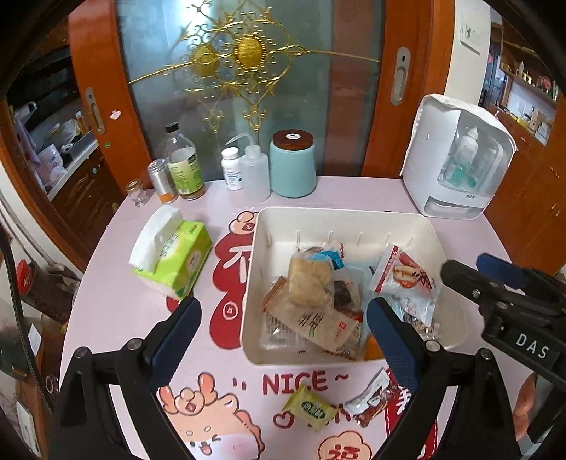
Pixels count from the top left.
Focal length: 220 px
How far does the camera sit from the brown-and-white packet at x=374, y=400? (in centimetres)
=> 22.3 cm.
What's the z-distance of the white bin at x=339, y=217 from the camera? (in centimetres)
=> 36.1 cm.
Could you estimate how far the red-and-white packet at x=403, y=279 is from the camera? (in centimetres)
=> 25.7 cm.
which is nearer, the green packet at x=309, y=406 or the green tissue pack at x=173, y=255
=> The green packet.
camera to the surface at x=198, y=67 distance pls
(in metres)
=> 0.347 m.
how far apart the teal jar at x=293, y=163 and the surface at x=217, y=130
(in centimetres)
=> 23.5 cm.
